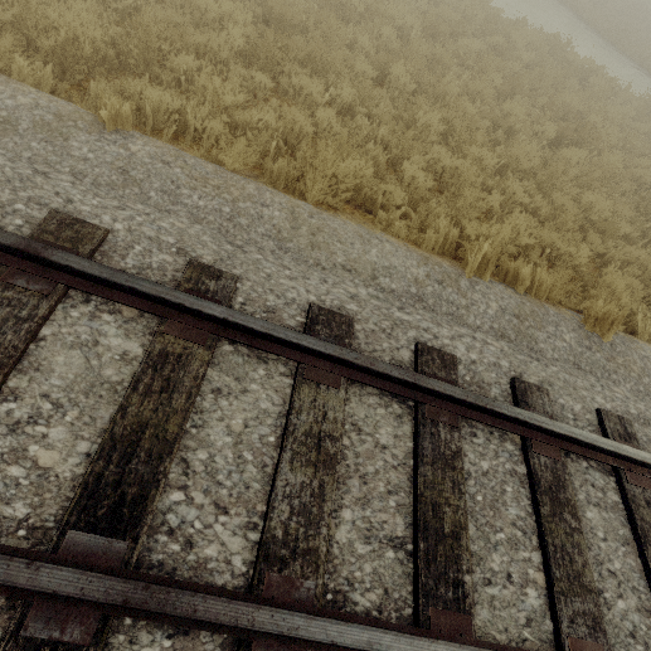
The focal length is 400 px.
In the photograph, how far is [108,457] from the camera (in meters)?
2.18

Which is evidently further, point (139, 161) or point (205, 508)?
point (139, 161)

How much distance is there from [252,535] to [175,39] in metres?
5.76

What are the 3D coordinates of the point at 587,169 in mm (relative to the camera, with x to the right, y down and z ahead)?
(5251, -3155, 7987)

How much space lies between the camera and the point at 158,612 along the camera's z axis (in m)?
1.82

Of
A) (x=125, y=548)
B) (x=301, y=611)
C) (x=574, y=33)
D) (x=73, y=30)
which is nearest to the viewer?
(x=125, y=548)

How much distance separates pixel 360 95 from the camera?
22.0ft

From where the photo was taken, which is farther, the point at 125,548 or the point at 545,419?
the point at 545,419

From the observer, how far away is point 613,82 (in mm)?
13339

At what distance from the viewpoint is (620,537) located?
3.30 metres

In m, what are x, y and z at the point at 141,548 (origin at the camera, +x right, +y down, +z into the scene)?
(-0.93, 1.12, 2.09)

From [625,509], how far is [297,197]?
429 centimetres

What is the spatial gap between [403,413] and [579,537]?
5.09ft

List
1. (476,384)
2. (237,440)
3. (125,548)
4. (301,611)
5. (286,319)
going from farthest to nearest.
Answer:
(476,384) → (286,319) → (237,440) → (301,611) → (125,548)

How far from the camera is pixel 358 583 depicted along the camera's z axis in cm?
240

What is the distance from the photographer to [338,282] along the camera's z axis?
12.0ft

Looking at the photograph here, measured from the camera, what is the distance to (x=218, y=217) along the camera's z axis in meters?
3.61

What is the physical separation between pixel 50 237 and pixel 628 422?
17.0 feet

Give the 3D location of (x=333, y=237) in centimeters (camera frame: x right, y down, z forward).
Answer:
(7, -91, 405)

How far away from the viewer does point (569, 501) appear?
3.22 m

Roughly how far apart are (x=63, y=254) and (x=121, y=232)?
581 mm

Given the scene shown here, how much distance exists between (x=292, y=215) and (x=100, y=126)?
1.97 meters

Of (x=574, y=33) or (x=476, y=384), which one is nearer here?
(x=476, y=384)
